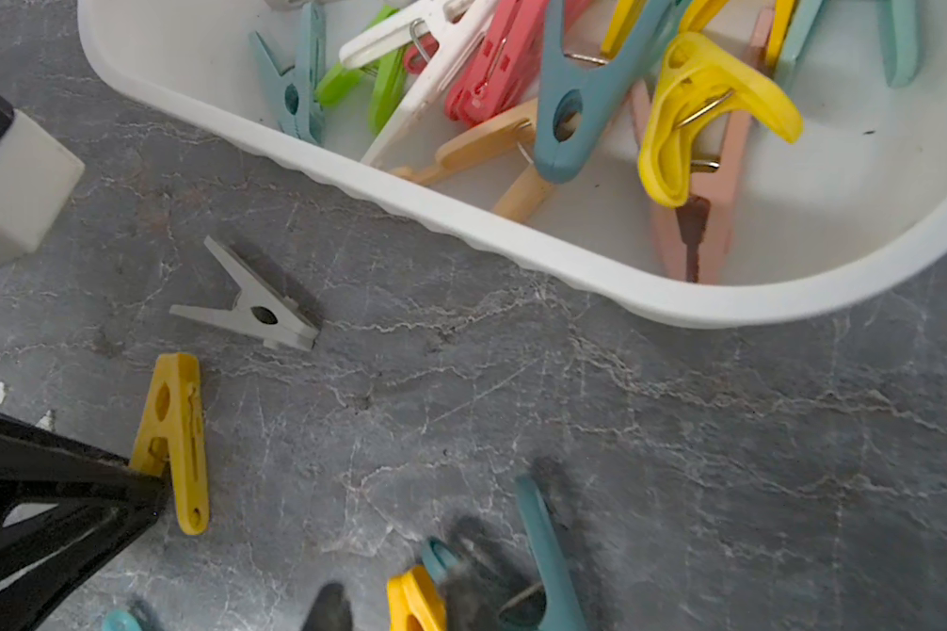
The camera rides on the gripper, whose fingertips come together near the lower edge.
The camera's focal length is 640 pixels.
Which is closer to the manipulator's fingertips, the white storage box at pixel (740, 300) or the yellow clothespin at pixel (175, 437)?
Of the white storage box and the yellow clothespin at pixel (175, 437), the one closer to the gripper's fingertips is the white storage box.
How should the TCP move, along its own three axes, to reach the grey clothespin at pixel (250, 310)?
In the end effector's own frame, reaching the grey clothespin at pixel (250, 310) takes a move of 4.6 cm to the left, 2.1 cm down and 12.2 cm forward.
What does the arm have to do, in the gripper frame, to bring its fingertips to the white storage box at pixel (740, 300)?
Measured from the fingertips in the tool frame, the white storage box at pixel (740, 300) lies 6.1 cm to the right, 3.2 cm up and 3.5 cm forward.
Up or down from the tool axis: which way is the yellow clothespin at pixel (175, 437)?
To aim directly at the yellow clothespin at pixel (175, 437), the end effector must shift, in its own frame, down.
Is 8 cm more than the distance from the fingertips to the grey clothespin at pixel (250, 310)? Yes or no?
no
